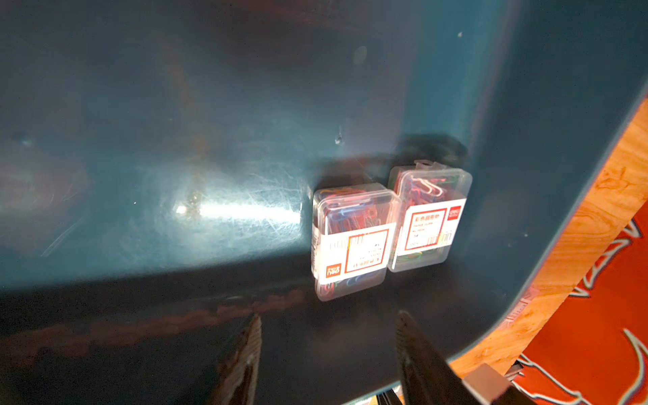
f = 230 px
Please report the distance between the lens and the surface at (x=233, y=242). 13.6 centimeters
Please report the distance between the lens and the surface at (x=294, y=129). 12.1 centimeters
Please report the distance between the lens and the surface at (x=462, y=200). 15.7 centimeters
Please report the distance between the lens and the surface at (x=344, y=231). 13.3 centimeters
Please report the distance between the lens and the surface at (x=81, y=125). 9.3 centimeters
